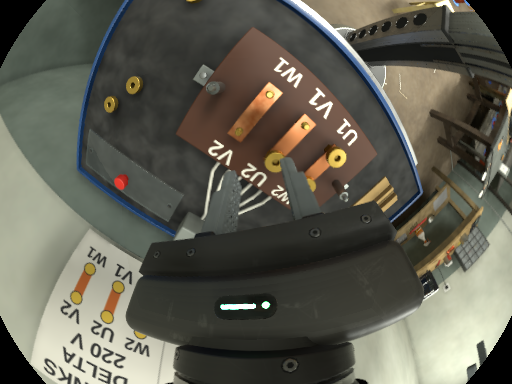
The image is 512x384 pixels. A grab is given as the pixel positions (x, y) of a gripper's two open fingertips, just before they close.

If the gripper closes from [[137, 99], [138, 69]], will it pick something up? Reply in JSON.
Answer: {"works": true}

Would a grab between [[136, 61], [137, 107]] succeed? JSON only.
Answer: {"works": true}

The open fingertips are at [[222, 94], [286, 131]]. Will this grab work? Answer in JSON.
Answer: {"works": false, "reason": "blocked"}

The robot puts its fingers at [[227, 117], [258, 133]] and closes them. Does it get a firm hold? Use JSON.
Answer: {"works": true}

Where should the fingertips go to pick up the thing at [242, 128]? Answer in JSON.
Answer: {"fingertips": [[239, 101], [267, 122]]}

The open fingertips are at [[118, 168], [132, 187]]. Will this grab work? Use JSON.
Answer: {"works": true}

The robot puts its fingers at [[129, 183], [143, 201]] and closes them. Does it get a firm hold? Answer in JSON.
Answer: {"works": false, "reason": "finger_hits_object"}

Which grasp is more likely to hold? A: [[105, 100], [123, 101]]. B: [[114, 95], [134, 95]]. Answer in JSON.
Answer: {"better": "A", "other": "finger_hits_object"}

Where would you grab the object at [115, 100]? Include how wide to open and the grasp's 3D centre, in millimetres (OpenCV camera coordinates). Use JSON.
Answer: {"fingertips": [[112, 89], [115, 117]], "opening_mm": 49, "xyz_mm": [-227, -142, 180]}

